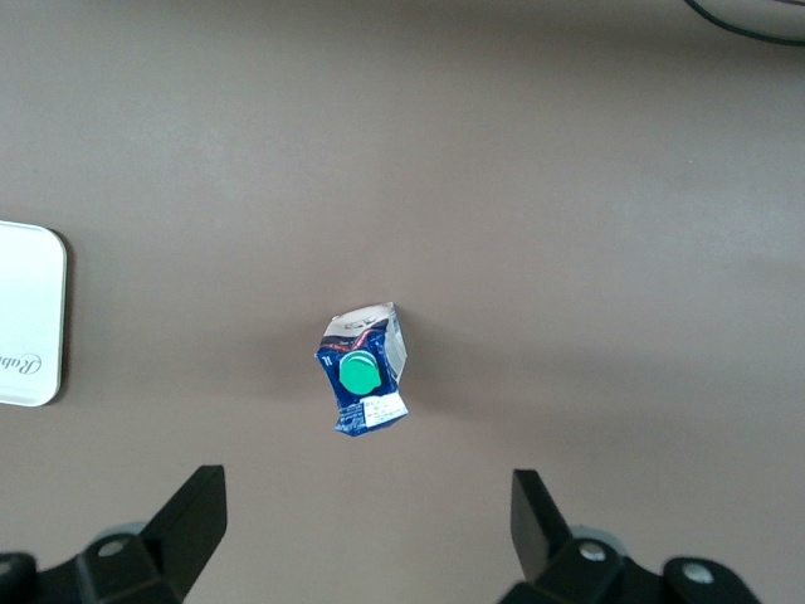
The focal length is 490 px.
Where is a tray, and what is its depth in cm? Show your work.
Location: (32, 316)
Edges: (33, 225), (33, 407)
Size in pixels = 407 - 225 = 182 px
Physical size: about 22.1 cm
Distance from the camera = focal length * physical size / size in pixels = 490 * 22.1 / 182 = 59.5 cm
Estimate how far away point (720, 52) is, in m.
0.536
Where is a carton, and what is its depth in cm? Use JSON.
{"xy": [362, 370], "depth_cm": 38.8}
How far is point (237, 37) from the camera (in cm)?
54.0
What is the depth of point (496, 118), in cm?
54.7
